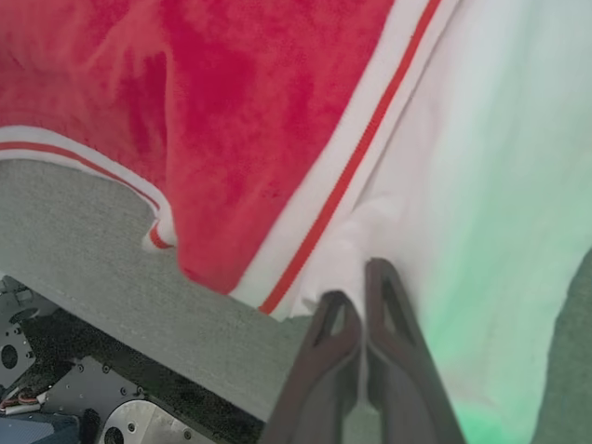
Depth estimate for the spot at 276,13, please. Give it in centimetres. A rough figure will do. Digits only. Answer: 14
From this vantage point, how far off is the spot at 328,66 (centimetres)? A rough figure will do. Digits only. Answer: 13
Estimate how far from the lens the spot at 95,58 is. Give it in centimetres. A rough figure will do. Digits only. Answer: 16
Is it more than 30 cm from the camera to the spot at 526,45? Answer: no
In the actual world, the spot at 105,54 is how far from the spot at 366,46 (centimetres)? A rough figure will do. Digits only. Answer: 9
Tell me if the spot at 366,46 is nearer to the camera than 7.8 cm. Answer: no
